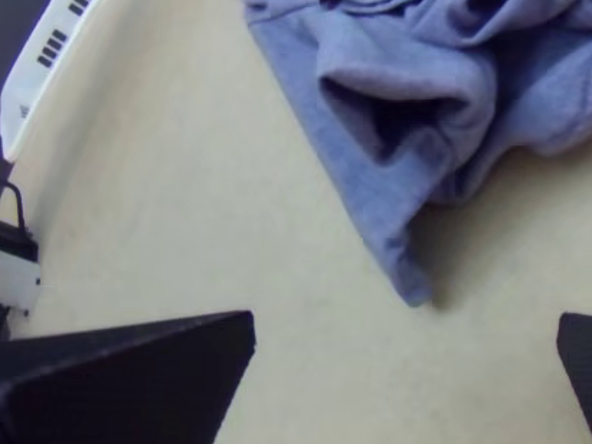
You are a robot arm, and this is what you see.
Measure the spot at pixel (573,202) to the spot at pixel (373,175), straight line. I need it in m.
0.073 metres

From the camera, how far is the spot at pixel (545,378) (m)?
0.143 metres

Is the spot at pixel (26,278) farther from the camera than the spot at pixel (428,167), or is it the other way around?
The spot at pixel (26,278)

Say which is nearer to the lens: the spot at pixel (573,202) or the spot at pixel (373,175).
The spot at pixel (573,202)

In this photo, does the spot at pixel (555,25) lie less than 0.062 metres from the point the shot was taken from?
No

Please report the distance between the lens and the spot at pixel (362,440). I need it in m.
0.181 metres

